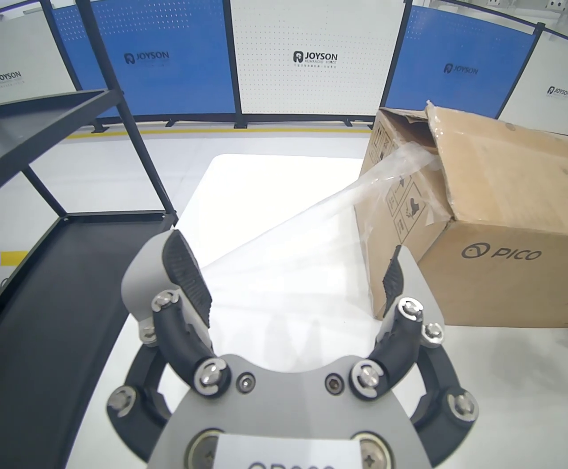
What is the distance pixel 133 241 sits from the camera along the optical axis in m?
0.58

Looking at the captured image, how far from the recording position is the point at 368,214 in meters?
0.31

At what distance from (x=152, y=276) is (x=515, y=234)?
0.742 feet

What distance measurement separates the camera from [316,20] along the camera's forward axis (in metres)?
1.61

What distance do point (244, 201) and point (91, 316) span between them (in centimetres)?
42.3

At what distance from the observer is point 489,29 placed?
158.6 cm

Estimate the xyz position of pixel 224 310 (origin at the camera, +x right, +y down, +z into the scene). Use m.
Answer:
(-0.079, 0.092, 0.255)

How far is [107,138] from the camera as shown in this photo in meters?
1.86

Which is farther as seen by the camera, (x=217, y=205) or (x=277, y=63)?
(x=277, y=63)

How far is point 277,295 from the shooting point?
0.895ft

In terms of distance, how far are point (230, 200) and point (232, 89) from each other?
202.4 cm

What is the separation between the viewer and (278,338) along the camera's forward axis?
236mm

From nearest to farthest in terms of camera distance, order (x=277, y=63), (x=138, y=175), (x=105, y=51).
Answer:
1. (x=105, y=51)
2. (x=138, y=175)
3. (x=277, y=63)

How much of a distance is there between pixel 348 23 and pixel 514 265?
7.582ft

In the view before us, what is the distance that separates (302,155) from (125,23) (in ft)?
5.62

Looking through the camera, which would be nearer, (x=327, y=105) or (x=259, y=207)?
(x=259, y=207)

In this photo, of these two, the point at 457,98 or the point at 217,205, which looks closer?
the point at 217,205

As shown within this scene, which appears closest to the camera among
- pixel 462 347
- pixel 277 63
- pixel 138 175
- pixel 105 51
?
pixel 462 347

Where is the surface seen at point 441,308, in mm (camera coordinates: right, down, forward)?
(162, 78, 220)

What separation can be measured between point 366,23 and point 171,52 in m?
1.63

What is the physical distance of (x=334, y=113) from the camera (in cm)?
213.8

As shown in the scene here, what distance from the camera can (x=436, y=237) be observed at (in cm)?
15.6

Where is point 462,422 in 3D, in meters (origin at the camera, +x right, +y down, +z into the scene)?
(0.052, 0.056, 0.057)
